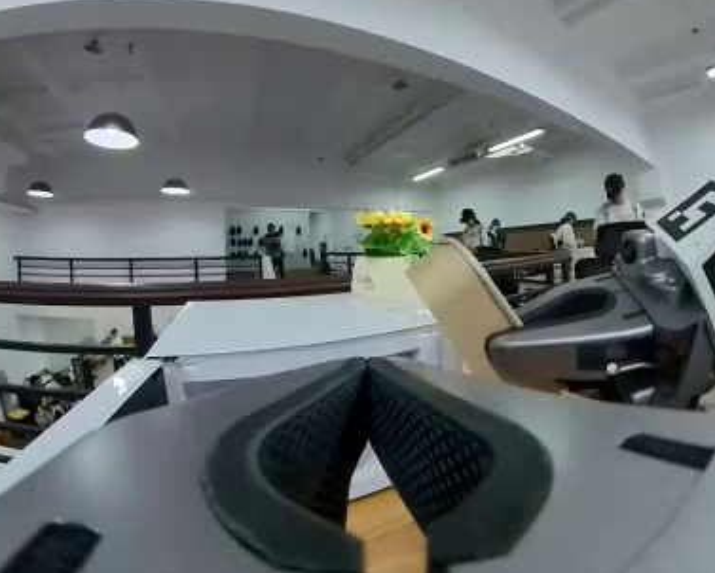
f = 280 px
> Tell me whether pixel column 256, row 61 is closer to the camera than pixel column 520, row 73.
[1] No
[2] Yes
1
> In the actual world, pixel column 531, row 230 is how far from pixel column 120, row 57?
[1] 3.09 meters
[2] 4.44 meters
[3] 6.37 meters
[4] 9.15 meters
3
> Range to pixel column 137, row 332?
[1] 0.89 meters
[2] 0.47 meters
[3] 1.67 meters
1
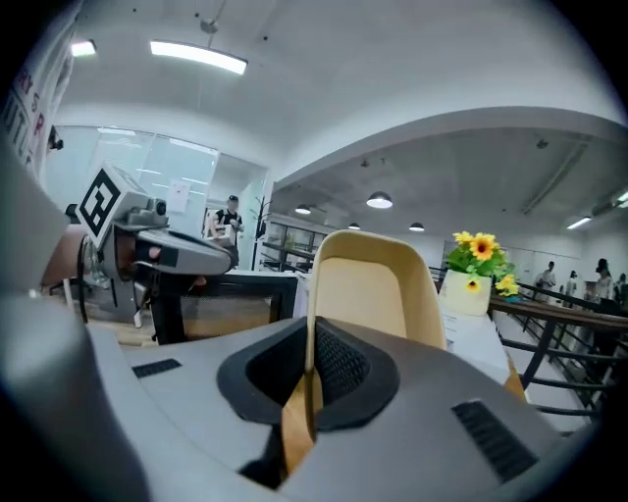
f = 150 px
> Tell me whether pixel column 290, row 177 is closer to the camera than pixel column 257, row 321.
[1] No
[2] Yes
1
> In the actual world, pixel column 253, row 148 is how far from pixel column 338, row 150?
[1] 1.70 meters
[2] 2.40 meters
1
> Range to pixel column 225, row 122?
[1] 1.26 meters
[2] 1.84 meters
2
